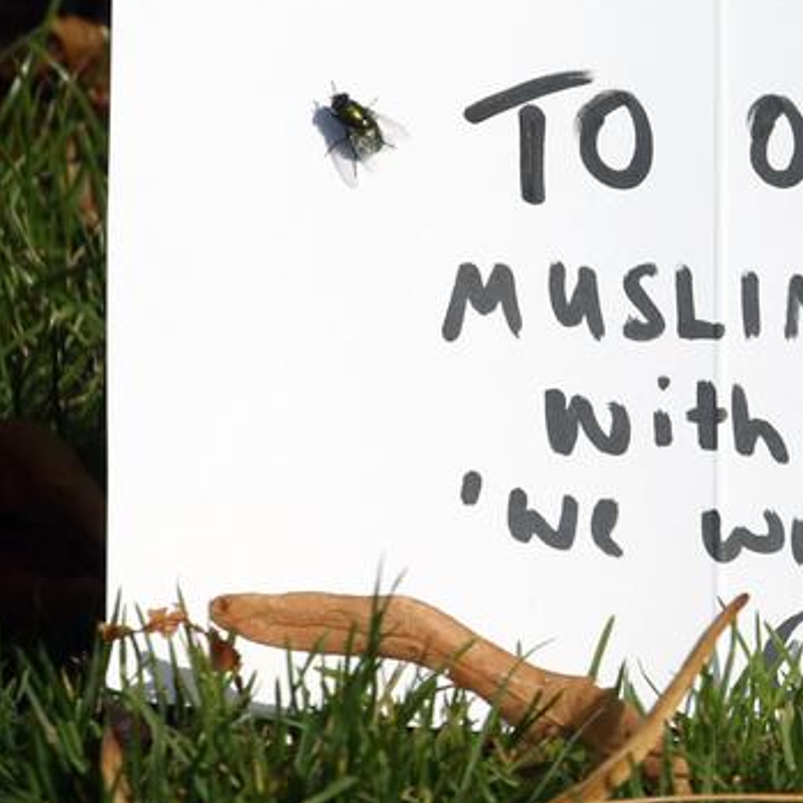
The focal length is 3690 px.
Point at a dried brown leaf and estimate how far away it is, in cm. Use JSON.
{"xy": [438, 652], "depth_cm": 37.1}
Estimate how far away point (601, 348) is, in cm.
38.4
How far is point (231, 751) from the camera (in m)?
0.36
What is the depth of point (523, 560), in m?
0.38
